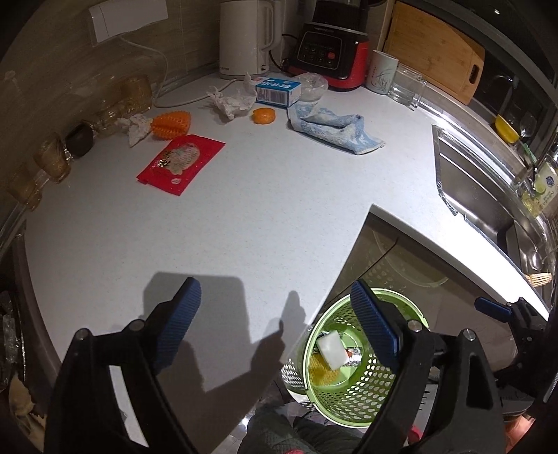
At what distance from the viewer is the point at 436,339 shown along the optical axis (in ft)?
0.206

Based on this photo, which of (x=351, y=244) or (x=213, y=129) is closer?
(x=351, y=244)

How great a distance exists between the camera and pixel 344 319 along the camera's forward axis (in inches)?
19.55

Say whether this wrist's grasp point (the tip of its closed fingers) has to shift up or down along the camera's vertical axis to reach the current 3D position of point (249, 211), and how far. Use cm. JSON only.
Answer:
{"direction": "up", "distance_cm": 5.3}

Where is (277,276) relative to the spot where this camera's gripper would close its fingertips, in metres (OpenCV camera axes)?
(0.002, 0.013, 0.075)

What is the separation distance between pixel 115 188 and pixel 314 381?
616mm

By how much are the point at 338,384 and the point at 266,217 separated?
20.54 inches

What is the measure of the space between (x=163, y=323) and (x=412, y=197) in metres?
0.338

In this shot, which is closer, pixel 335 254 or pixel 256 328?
pixel 256 328

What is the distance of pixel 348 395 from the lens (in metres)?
0.390

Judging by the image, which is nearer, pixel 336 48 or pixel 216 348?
pixel 216 348

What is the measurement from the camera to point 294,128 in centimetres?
34.0

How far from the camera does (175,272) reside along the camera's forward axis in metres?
0.200

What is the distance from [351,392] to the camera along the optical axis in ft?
1.331

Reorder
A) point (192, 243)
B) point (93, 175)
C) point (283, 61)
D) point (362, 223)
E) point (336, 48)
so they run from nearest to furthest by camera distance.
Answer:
1. point (192, 243)
2. point (362, 223)
3. point (93, 175)
4. point (336, 48)
5. point (283, 61)

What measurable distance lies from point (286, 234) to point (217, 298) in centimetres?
9.8

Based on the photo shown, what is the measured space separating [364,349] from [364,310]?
1.841ft

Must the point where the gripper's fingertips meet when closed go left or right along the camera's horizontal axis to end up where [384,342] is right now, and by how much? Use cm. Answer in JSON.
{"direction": "right", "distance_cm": 4.5}

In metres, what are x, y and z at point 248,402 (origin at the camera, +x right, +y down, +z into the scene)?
(-0.023, 0.150, 0.138)

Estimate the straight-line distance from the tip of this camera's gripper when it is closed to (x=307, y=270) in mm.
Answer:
86

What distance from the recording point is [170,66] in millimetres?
421

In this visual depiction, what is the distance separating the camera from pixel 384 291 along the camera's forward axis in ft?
1.164

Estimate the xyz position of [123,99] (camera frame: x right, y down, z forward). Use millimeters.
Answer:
(-350, -295, 336)

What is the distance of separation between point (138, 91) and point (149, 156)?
22.6 centimetres

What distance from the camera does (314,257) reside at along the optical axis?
8.60 inches

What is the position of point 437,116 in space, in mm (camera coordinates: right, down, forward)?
(551, -376, 500)

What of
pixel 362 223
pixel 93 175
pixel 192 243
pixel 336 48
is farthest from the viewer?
pixel 336 48
